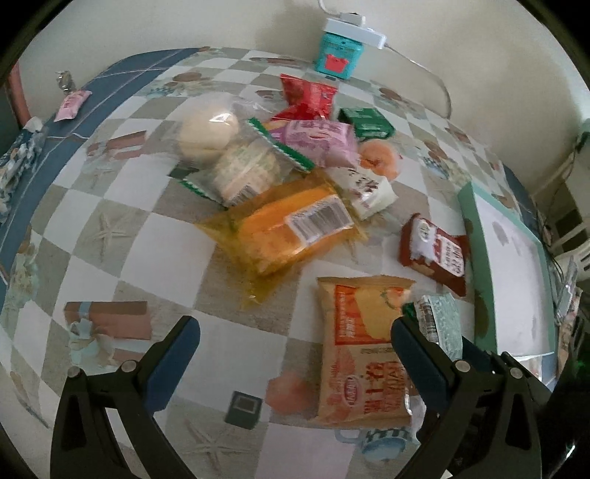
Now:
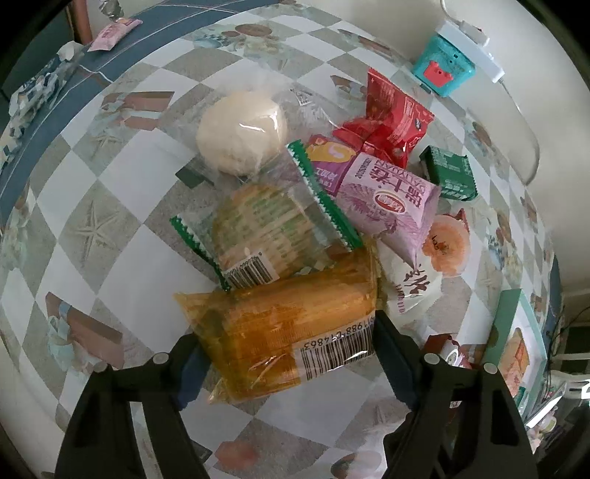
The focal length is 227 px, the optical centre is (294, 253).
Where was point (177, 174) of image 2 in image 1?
[169, 175]
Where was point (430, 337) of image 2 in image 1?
[403, 227]
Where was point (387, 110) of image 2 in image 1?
[301, 96]
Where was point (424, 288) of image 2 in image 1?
[376, 187]
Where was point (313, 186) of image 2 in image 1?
[270, 139]
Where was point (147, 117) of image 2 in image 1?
[132, 150]
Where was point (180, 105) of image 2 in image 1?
[155, 136]
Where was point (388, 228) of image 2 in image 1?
[324, 149]
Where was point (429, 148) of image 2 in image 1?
[341, 110]
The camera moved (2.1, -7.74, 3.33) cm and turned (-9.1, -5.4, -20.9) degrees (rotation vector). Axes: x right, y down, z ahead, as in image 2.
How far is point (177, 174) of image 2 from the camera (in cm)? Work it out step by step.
In image 1: (169, 175)
Lens distortion: too large to triangulate
Depth ≈ 13.6 cm
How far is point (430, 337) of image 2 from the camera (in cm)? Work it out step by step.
In image 1: (403, 227)
Lens distortion: too large to triangulate
Depth ≈ 14.5 cm
